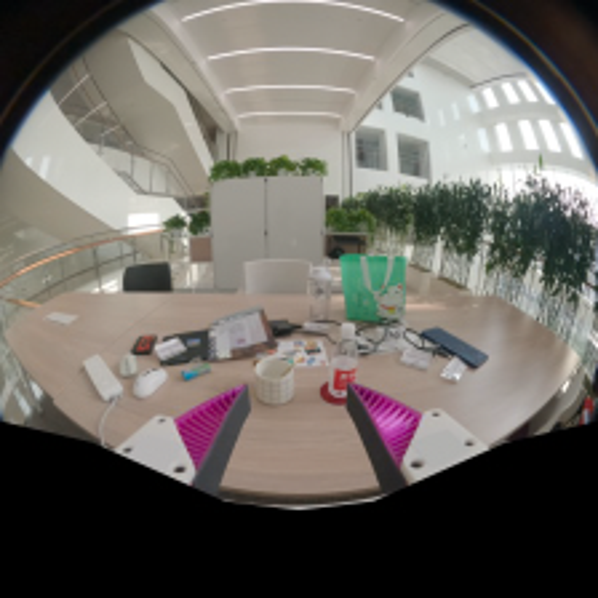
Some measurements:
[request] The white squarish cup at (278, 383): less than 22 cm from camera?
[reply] No
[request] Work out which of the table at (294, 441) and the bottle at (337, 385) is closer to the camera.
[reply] The table
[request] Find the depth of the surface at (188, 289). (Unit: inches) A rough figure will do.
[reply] 146 in
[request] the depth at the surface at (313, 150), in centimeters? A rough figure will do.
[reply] 633 cm
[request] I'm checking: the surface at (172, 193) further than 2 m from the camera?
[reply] Yes
